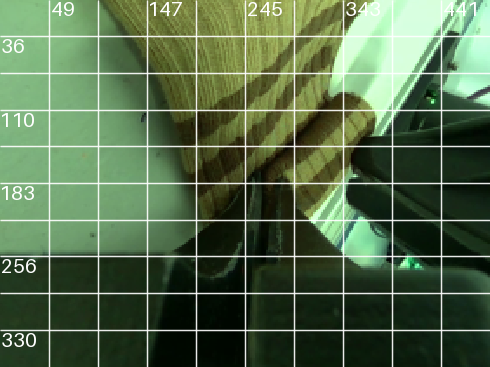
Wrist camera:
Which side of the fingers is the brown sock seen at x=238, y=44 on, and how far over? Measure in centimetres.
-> Left by 0.6cm
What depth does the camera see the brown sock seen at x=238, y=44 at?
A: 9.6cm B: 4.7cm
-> A: 9.6cm
